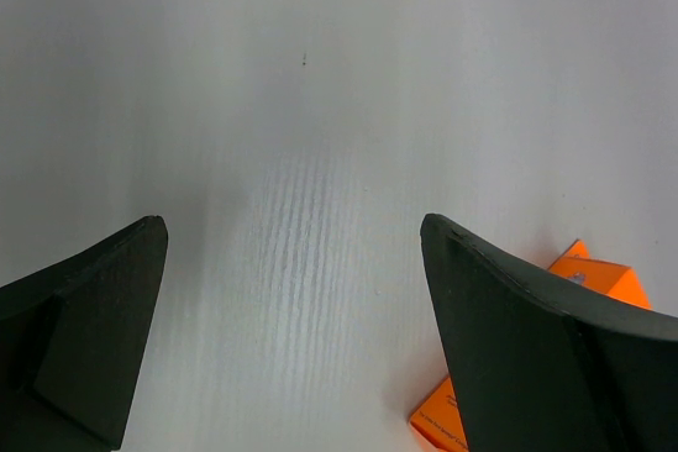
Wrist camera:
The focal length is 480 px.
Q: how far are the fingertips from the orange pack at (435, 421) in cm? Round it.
The separation between the fingertips and the orange pack at (435, 421) measures 15 centimeters.
